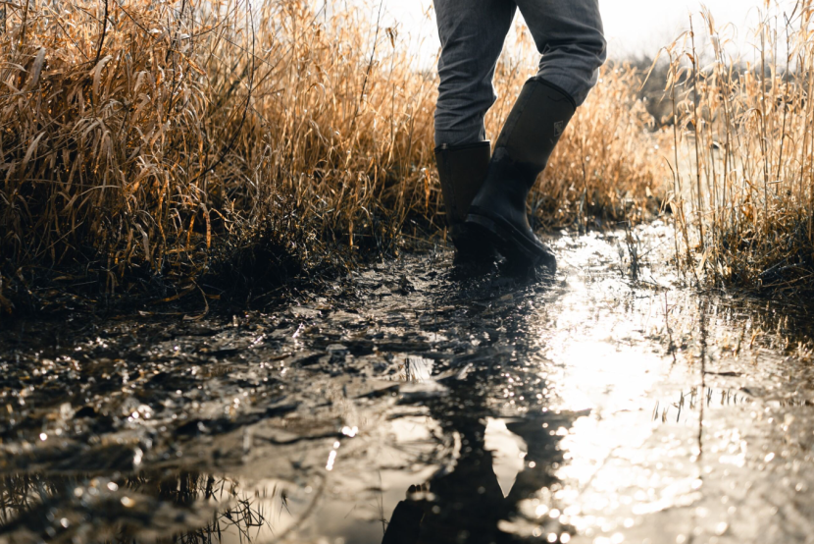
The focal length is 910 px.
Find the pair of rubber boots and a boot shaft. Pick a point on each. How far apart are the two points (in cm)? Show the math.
Pair of rubber boots: pixel (504, 180), depth ≈ 221.1 cm
Boot shaft: pixel (461, 177), depth ≈ 228.1 cm
Difference in the image plane ≈ 10.1 cm
Depth difference = 228.1 - 221.1 = 7.0 cm
Total distance = sqrt(difference in the image plane^2 + depth difference^2) = sqrt(10.1^2 + 7.0^2) = 12.3 cm
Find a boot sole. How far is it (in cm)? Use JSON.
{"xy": [507, 241], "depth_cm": 219.5}
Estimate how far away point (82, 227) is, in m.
1.958
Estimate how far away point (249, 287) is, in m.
2.009
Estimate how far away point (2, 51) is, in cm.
192.1
